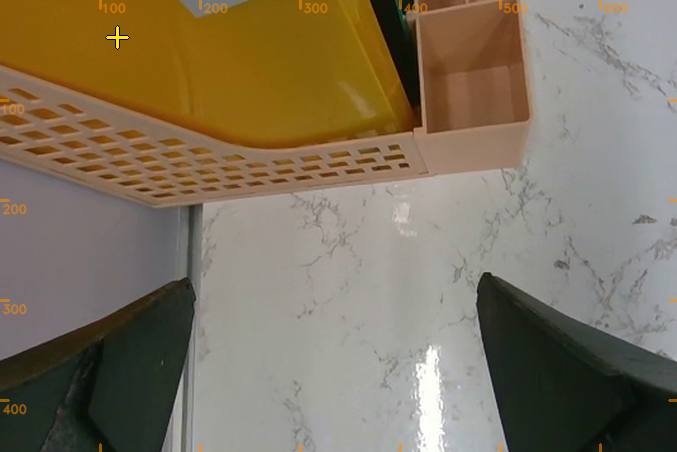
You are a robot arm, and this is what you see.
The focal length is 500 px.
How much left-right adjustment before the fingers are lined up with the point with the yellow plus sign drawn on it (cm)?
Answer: 8.8 centimeters to the left.
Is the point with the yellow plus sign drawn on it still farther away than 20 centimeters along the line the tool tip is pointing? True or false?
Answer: False.
